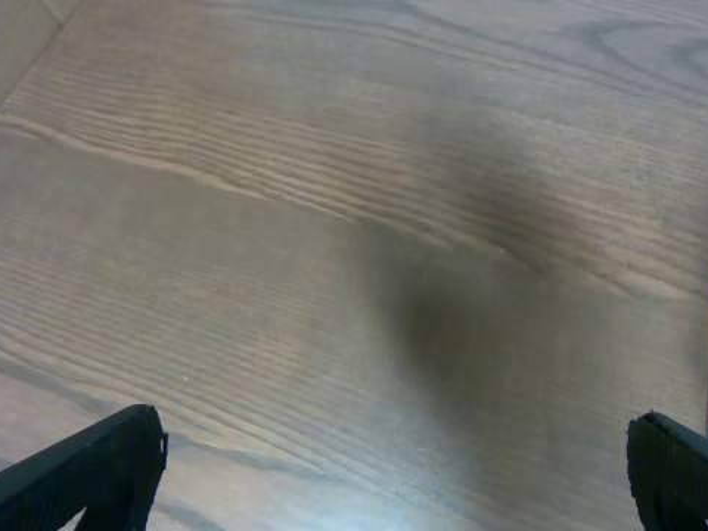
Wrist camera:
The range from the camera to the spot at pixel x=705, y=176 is thirty-seven centimetres.
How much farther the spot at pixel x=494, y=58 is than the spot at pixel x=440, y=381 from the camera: eleven centimetres.
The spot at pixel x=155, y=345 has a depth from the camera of thirty-seven centimetres.
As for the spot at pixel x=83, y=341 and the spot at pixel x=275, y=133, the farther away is the spot at pixel x=275, y=133.
